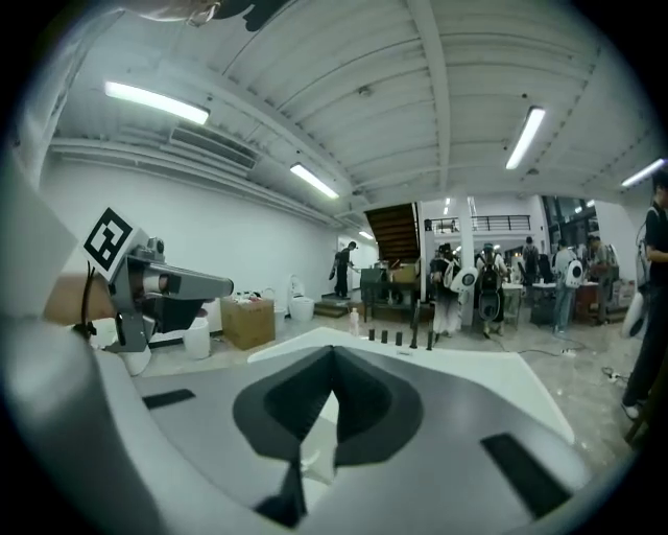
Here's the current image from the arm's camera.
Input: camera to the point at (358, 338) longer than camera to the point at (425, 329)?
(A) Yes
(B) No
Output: B
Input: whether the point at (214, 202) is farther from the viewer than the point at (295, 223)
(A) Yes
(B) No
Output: B
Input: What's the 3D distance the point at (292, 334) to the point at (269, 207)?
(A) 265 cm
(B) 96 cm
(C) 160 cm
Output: A
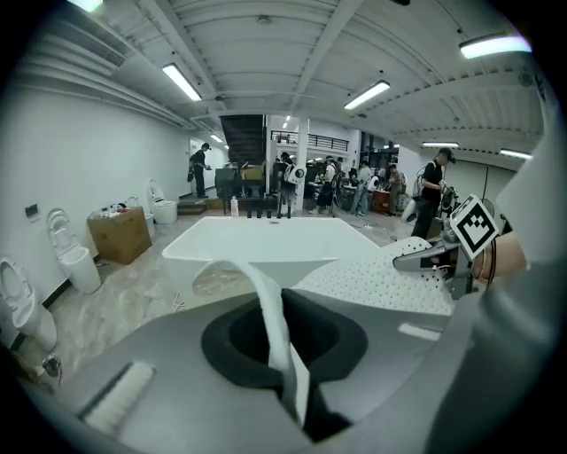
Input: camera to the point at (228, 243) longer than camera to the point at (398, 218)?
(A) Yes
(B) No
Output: B
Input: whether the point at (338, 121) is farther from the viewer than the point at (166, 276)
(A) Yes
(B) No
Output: A
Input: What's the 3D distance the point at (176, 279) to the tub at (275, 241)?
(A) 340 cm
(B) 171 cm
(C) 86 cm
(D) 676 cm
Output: C
